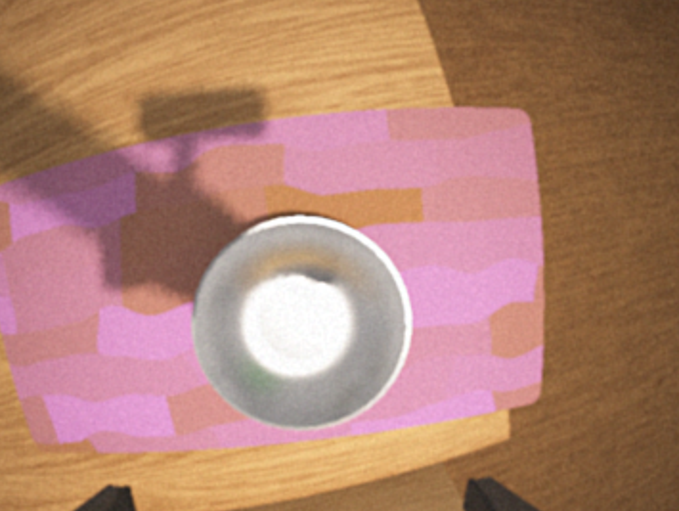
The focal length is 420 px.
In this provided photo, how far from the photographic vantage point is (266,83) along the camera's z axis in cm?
36.4

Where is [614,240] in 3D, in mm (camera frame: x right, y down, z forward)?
(853, -74, 1112)

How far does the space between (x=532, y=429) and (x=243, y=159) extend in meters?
1.204

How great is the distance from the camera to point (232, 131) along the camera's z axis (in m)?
0.364

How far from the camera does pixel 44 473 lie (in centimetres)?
36.9

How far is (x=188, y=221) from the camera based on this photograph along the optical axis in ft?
1.201

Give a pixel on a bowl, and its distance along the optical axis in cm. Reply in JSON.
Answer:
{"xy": [301, 324], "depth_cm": 37.9}

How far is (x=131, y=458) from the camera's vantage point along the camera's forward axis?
14.87 inches

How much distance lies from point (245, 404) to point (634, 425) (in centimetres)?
151.1

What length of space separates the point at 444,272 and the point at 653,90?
4.417 feet

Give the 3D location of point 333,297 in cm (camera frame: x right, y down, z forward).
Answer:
(-0.5, 3.8, 37.9)

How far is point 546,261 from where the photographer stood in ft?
3.586

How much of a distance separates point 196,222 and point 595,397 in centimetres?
134.2

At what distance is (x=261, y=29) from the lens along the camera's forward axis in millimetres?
359

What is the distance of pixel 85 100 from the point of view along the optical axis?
347mm
